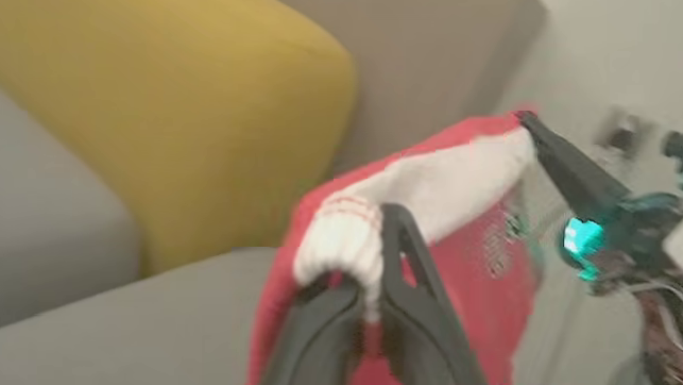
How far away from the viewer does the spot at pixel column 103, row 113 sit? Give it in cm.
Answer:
88.6 centimetres, roughly.
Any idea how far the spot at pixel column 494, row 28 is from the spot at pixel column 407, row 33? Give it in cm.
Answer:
They're about 16.1 centimetres apart.
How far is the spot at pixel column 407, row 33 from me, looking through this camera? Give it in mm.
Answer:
Maybe 951 millimetres.
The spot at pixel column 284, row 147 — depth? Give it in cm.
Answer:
I'd say 81.5 centimetres.
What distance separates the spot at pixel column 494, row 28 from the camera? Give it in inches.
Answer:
34.4 inches or so.
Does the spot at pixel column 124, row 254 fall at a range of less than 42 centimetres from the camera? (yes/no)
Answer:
No.
